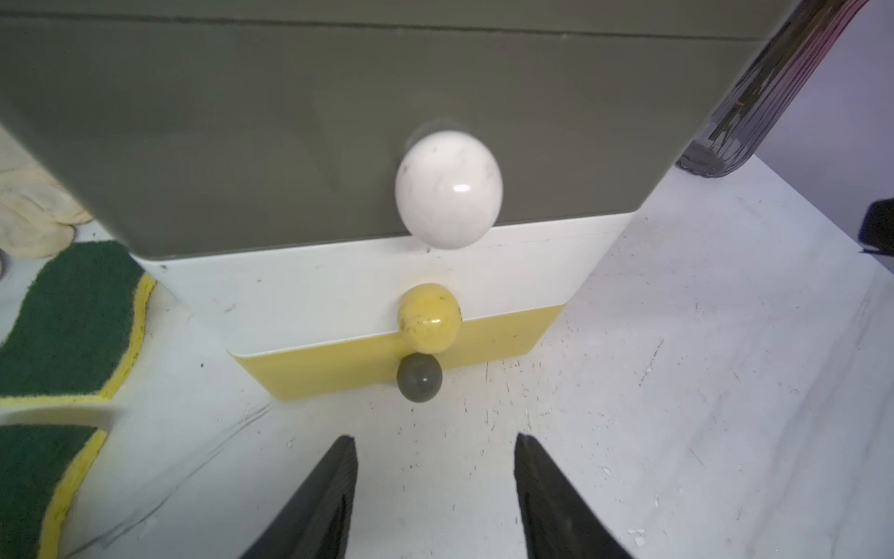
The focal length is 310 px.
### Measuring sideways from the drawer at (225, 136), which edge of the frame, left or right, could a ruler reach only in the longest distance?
right

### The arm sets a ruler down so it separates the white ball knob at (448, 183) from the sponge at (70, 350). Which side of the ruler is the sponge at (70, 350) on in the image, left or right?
left

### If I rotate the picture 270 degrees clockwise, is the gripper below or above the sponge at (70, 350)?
above

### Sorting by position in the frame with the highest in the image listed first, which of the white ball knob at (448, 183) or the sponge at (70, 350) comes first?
the white ball knob

